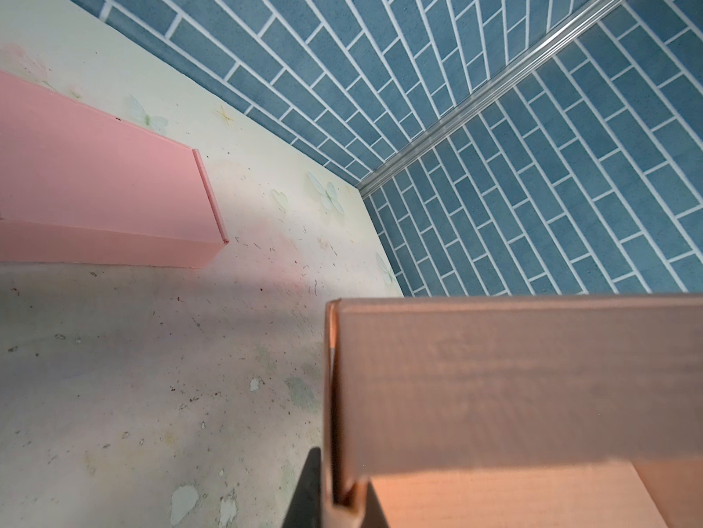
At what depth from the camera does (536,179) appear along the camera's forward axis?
71.7 centimetres

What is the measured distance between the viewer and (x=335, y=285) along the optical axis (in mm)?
493

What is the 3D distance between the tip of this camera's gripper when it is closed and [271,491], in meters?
0.20

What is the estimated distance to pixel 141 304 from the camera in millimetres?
221

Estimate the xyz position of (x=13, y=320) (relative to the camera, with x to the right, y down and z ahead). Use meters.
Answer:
(-0.198, 0.030, 0.157)

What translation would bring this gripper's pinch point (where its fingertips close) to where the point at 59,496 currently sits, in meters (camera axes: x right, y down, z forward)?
(-0.149, 0.058, 0.049)

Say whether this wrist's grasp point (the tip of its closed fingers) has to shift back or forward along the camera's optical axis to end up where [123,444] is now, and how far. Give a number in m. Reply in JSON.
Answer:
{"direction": "forward", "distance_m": 0.081}

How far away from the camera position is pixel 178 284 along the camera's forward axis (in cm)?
25.6

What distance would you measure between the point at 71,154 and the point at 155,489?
214 millimetres

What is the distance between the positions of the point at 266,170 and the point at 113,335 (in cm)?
34.3

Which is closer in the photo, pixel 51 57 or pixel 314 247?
pixel 51 57

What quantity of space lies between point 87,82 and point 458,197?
73.8cm

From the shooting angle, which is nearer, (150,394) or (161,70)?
(150,394)

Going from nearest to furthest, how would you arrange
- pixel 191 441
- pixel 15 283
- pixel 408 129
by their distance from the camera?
1. pixel 15 283
2. pixel 191 441
3. pixel 408 129

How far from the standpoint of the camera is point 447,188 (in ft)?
2.67

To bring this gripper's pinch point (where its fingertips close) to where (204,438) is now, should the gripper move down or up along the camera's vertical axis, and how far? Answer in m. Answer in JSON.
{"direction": "down", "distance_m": 0.067}

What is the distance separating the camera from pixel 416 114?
755 mm

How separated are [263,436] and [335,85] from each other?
563 millimetres

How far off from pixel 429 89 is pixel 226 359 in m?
0.69

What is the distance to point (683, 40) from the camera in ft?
2.07

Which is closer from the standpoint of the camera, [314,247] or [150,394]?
[150,394]

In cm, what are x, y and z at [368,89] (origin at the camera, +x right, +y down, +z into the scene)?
(3.0, -32.3, 62.4)

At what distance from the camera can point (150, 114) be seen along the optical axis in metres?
0.33

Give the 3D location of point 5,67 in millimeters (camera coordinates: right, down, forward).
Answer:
(-269, -143, 224)

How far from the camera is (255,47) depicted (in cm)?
46.2

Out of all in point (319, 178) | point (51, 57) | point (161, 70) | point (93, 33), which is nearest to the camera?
point (51, 57)

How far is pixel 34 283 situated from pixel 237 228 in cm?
20.1
